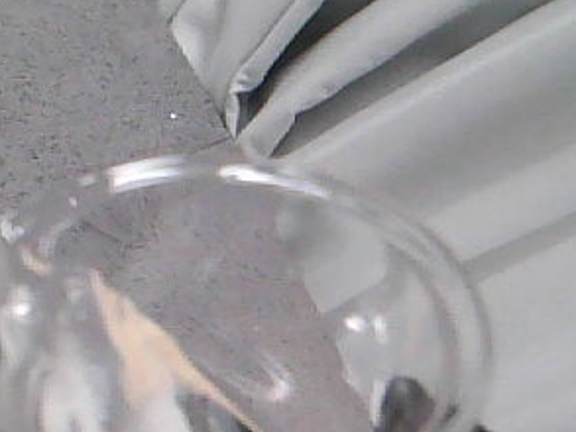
In this picture, how far from the camera is the point at (209, 193)?
Answer:
3.7 inches.
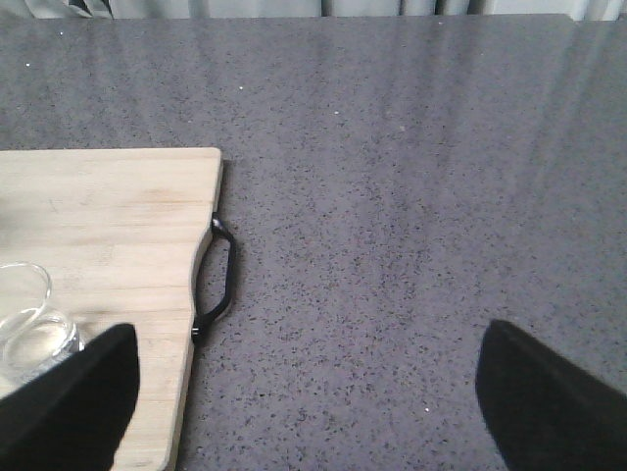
In this picture, how far from the camera is the point at (272, 249)?
Answer:
14.8 inches.
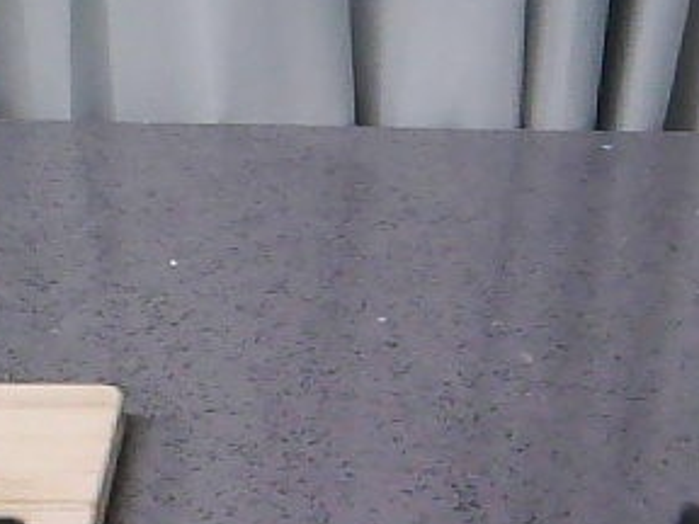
In this picture, how far from the camera is the point at (680, 209)?
Answer:
27.3 inches.
